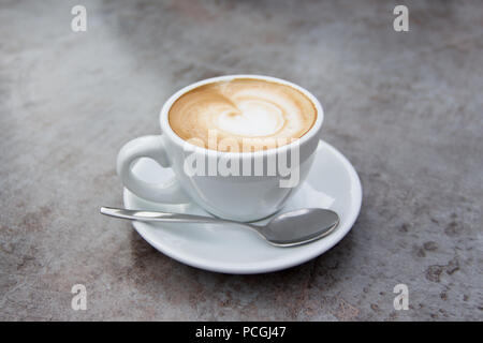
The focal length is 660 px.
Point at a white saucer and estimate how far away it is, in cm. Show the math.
Pixel: (242, 241)
Endpoints: (145, 239), (360, 203)
Apparent size = √((360 - 145)² + (239 - 203)²) = 218 px
Real size ≈ 12.4 cm
Depth = focal length × real size / apparent size = 660 × 12.4 / 218 = 37.5 cm
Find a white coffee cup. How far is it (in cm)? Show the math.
Pixel: (216, 187)
Endpoints: (117, 169), (310, 165)
Apparent size = √((310 - 117)² + (169 - 165)²) = 193 px
Real size ≈ 11.2 cm
Depth = focal length × real size / apparent size = 660 × 11.2 / 193 = 38.3 cm
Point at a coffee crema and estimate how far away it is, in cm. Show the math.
Pixel: (242, 115)
Endpoints: (169, 117), (316, 113)
Apparent size = √((316 - 169)² + (117 - 113)²) = 147 px
Real size ≈ 8.9 cm
Depth = focal length × real size / apparent size = 660 × 8.9 / 147 = 40.0 cm
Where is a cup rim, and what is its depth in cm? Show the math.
Pixel: (240, 153)
Endpoints: (159, 119), (322, 117)
Apparent size = √((322 - 159)² + (119 - 117)²) = 163 px
Real size ≈ 9.4 cm
Depth = focal length × real size / apparent size = 660 × 9.4 / 163 = 38.1 cm
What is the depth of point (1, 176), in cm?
45.2
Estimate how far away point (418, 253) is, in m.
0.39
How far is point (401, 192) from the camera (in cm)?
43.9
